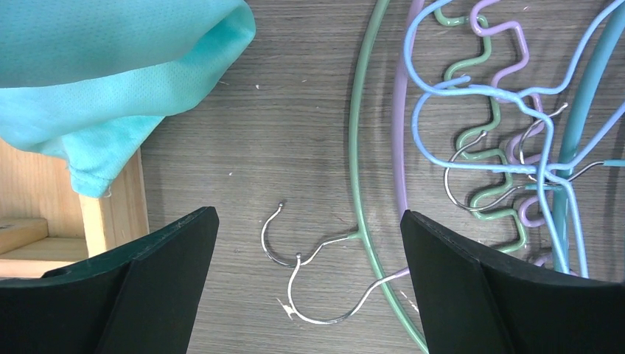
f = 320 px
what sideways move puts the gripper in line with the teal cloth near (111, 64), in cm? No need to be exact. Format: JSON Count right as positive.
=> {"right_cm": -6}
What's the z-distance of the teal cloth from the camera, in cm? No need to be exact. Format: JSON
=> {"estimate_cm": 10}
